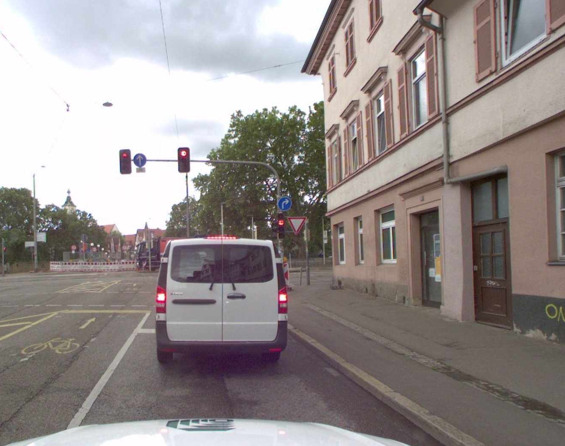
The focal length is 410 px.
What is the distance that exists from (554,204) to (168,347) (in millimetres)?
6789

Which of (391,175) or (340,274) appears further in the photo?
(340,274)

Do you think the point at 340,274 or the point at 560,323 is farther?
the point at 340,274

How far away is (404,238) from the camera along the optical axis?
12.8 m

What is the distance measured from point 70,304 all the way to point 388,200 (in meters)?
10.6

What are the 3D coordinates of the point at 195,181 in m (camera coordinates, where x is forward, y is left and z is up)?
(45.45, 9.93, 4.52)

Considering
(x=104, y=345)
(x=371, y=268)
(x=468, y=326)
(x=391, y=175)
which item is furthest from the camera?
(x=371, y=268)

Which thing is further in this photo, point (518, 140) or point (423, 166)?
point (423, 166)

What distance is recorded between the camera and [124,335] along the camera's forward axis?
7786 millimetres

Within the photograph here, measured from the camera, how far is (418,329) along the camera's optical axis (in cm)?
890

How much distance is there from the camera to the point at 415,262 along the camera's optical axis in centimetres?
1231

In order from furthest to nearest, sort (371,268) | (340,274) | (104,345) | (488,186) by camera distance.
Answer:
(340,274) → (371,268) → (488,186) → (104,345)

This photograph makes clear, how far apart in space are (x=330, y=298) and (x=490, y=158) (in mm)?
6850

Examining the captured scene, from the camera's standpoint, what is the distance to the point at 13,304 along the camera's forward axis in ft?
39.9

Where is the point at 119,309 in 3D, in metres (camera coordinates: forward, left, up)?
(11.54, 4.92, -2.54)

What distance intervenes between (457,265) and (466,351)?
135 inches

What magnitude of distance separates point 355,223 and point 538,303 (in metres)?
9.33

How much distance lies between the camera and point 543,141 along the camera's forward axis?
812 centimetres

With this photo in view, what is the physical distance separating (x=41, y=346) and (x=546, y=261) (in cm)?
875

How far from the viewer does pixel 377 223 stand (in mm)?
15046

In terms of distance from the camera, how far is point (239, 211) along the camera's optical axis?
148 feet

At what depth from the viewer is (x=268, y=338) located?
5566 mm

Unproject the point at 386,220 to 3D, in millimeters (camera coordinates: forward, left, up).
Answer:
(15008, -3298, 39)
